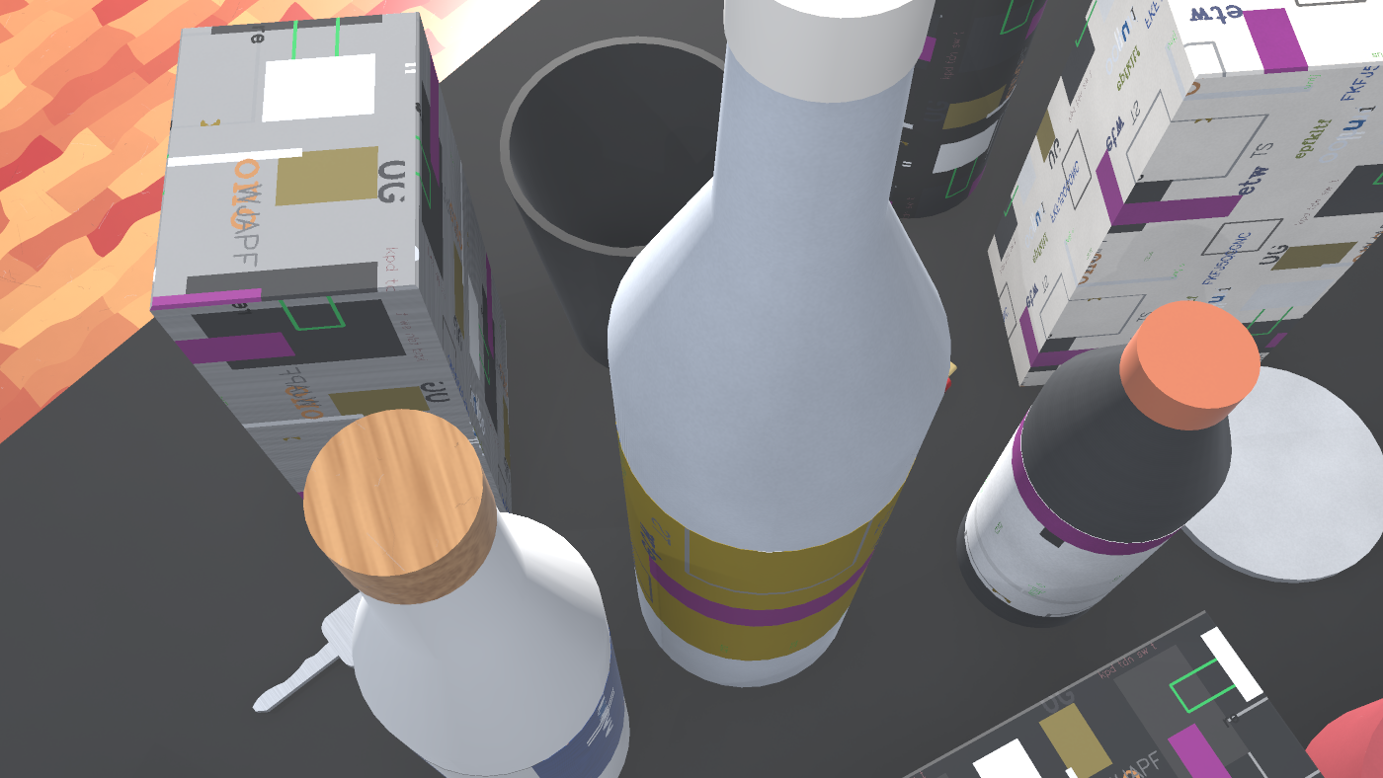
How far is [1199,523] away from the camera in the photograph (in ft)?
1.443

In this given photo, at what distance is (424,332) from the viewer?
1.003 ft

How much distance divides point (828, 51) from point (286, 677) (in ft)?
1.098

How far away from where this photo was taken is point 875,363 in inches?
9.17

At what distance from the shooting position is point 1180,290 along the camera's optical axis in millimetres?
408

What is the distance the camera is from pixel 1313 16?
314 millimetres

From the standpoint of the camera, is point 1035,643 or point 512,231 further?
point 512,231

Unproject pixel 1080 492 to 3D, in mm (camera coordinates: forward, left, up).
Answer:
(329, -106, -28)

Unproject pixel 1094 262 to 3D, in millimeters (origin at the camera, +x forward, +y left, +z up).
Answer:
(385, -129, 41)

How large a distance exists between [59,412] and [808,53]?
39.9cm

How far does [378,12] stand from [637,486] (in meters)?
1.271

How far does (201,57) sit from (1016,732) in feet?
0.921

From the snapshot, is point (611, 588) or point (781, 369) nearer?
point (781, 369)

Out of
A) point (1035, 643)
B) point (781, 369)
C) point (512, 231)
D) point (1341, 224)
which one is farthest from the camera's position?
point (512, 231)

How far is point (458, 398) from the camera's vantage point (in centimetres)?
34.2

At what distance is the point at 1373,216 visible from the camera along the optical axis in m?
0.376

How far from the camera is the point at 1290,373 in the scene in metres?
0.467
